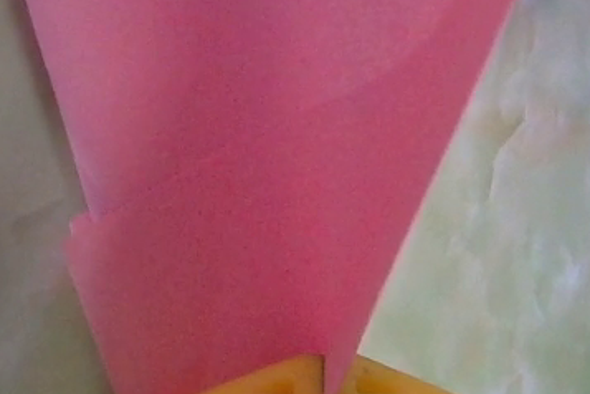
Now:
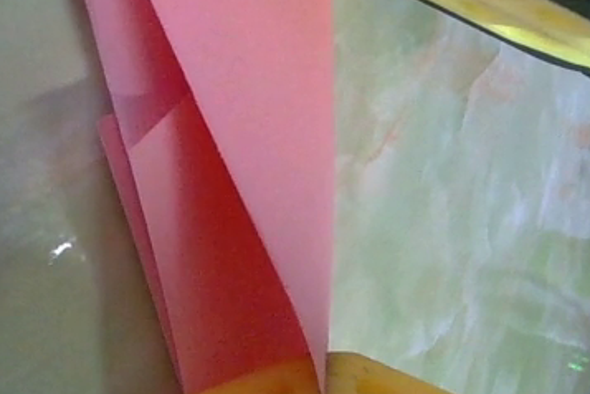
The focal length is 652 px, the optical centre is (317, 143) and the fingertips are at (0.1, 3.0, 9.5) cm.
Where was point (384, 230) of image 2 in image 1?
[410, 306]
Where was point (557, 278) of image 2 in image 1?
out of view
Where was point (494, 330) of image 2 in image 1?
out of view
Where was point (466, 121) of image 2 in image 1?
[494, 191]
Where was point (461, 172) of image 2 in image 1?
[495, 241]
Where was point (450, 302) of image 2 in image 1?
[499, 372]
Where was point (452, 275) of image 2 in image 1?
[497, 345]
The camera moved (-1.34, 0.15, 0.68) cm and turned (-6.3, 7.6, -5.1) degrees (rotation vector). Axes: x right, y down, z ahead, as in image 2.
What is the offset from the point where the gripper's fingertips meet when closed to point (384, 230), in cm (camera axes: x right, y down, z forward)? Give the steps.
Match in image 1: (410, 306)
Lens distortion: small
Corrected for the turn = (410, 306) rotated by (6.3, -7.6, 5.1) degrees = (311, 234)
Parallax in x = 311 - 384 = -73 px
Pixels from centre = 311 - 317 = -6 px
Depth = (focal length · move right - pixels from centre · move ahead) / parallax = (652 · (-1.34) - (-6) · 0.68) / (-73) = (-873.68 - (-4.08)) / (-73) = -869.6 / (-73) = 11.9 cm
Right of the camera = (x - centre x) · depth / focal length = (384 - 317) · 11.9 / 652 = 1.2 cm
Down from the camera = (y - centre y) · depth / focal length = (230 - 143) · 11.9 / 652 = 1.6 cm
Offset = (right, down, depth) - fingertips = (1.2, 1.6, 11.9) - (0.1, 3.0, 9.5) = (1.1, -1.4, 2.4) cm
Would the fingertips close on that exact spot? no
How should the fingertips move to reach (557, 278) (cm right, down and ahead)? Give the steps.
Match in image 1: out of view, so can't triangulate
Depth ≈ 23.6 cm
Right of the camera = (x - centre x) · depth / focal length = (557 - 317) · 23.6 / 652 = 8.7 cm
Down from the camera = (y - centre y) · depth / focal length = (278 - 143) · 23.6 / 652 = 4.9 cm
Offset = (right, down, depth) - fingertips = (8.7, 4.9, 23.6) - (0.1, 3.0, 9.5) = (8.6, 1.9, 14.1) cm
Would the fingertips close on that exact spot? no
